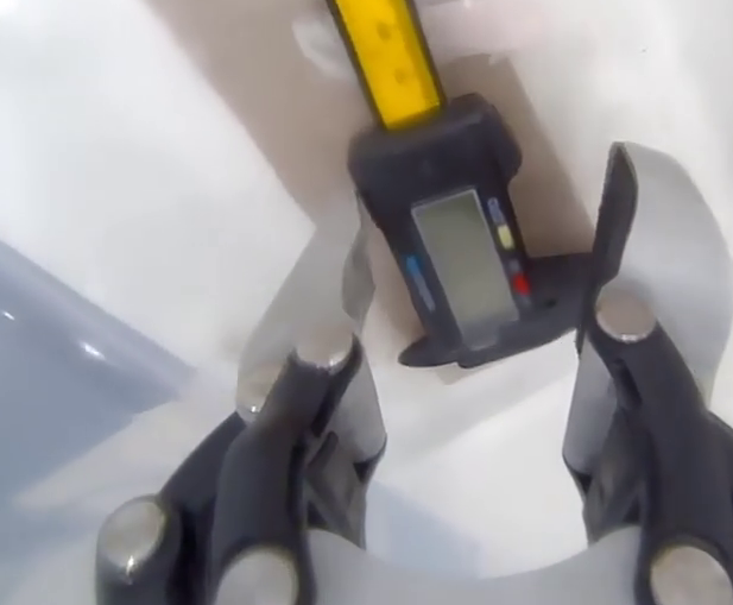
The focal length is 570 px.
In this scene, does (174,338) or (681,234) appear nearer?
(681,234)

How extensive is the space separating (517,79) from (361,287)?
0.059 metres

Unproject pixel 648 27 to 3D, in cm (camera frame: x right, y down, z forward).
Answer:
(6.1, -6.0, 11.1)

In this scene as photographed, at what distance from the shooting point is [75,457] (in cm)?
20.7

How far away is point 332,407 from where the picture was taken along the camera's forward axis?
0.086 metres

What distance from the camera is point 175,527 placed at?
8.0 cm

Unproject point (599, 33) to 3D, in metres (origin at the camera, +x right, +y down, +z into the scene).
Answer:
(0.050, -0.059, 0.113)

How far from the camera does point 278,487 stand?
0.077 metres

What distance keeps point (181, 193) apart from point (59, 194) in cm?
2.8

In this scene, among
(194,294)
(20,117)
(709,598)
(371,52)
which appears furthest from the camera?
(194,294)

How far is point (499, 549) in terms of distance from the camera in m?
0.241

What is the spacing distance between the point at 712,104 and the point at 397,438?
0.141m

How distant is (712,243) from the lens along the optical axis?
0.083m

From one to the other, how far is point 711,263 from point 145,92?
119 millimetres

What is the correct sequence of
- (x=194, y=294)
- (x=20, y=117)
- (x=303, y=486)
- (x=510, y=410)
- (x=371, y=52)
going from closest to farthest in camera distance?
(x=303, y=486) → (x=371, y=52) → (x=20, y=117) → (x=194, y=294) → (x=510, y=410)

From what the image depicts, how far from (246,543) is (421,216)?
72mm

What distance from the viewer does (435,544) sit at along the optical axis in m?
0.235

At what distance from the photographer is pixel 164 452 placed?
8.05 inches

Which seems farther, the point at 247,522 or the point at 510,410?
the point at 510,410

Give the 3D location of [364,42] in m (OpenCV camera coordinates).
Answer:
(-0.002, -0.051, 0.110)

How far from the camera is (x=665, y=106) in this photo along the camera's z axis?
4.80 inches

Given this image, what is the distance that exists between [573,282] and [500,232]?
29mm

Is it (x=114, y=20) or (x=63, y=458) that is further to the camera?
(x=63, y=458)
